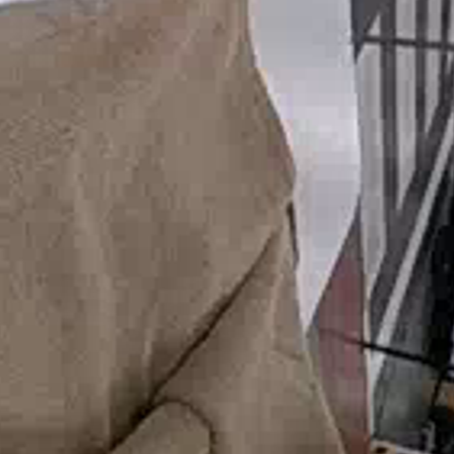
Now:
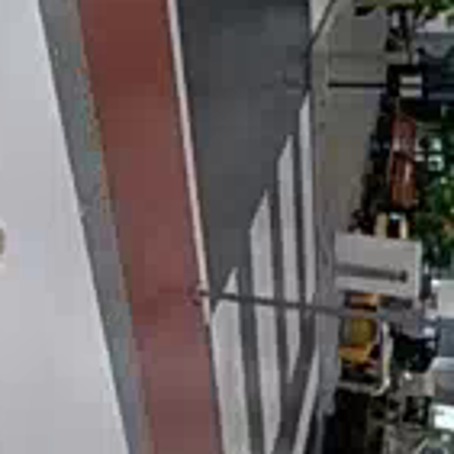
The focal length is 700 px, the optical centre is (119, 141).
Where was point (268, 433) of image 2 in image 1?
[402, 179]
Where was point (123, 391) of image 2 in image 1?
hidden
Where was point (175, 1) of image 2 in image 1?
out of view
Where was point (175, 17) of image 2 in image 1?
out of view
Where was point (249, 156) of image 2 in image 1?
out of view
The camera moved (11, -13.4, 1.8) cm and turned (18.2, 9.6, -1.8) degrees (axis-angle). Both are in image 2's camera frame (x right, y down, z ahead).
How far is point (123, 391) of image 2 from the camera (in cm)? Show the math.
In image 1: hidden, so can't triangulate
Depth by eye ≈ 283.1 cm
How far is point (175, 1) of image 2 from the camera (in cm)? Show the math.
In image 1: out of view, so can't triangulate
Depth by eye ≈ 321.9 cm
